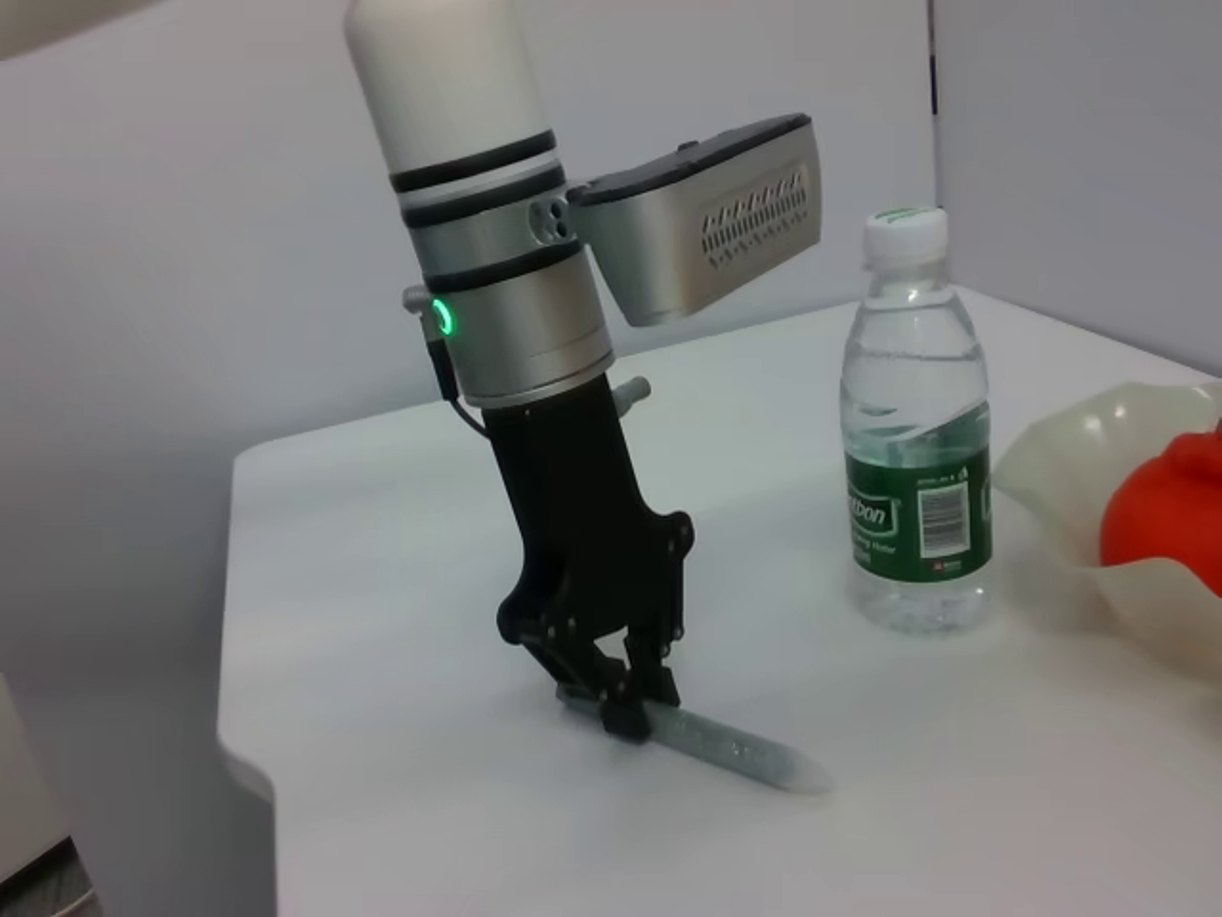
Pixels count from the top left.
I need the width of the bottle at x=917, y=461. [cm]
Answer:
5.9 centimetres.
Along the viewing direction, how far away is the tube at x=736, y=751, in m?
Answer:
0.434 metres.
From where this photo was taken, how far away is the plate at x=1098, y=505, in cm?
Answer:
53.3 centimetres.
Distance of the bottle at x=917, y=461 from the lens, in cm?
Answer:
46.5 centimetres.
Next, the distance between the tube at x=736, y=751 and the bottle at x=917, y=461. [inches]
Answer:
5.4 inches.
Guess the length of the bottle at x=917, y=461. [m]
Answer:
0.177 metres.
